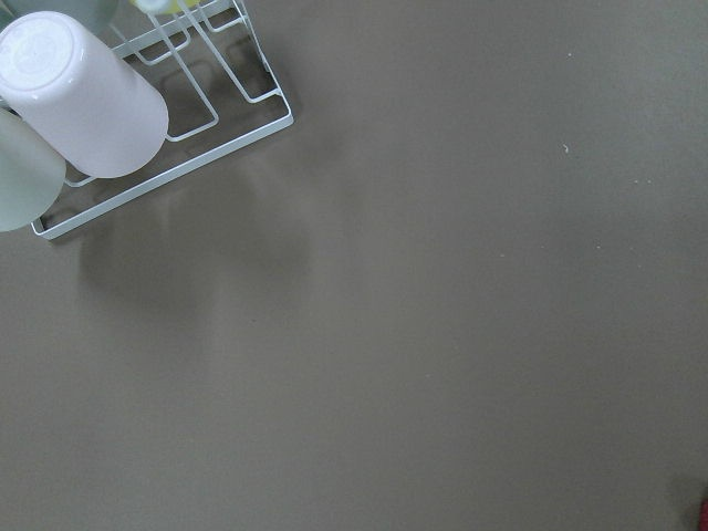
- In terms of distance to the camera, which is greater: the surface at column 241, row 154 or the surface at column 586, row 505?
A: the surface at column 586, row 505 B: the surface at column 241, row 154
- B
- What's the as-the-crow-flies distance from the surface at column 202, row 181 to the surface at column 586, row 505?
A: 4 in B: 15 in C: 8 in
- B
- Say the depth of the surface at column 333, row 444.
A: 80 in B: 46 in C: 15 in D: 26 in
- C
- please estimate depth for the surface at column 202, row 181
A: 17 in B: 175 in C: 81 in D: 37 in
- A
- Camera-to-surface at column 273, row 87 range?
A: 35 in B: 18 in C: 70 in
- B
- camera to the surface at column 531, row 129 distance pls
A: 42 in B: 27 in C: 17 in D: 11 in
- C
- Need depth of the surface at column 596, row 263 from the camera.
A: 16 in B: 8 in
- A
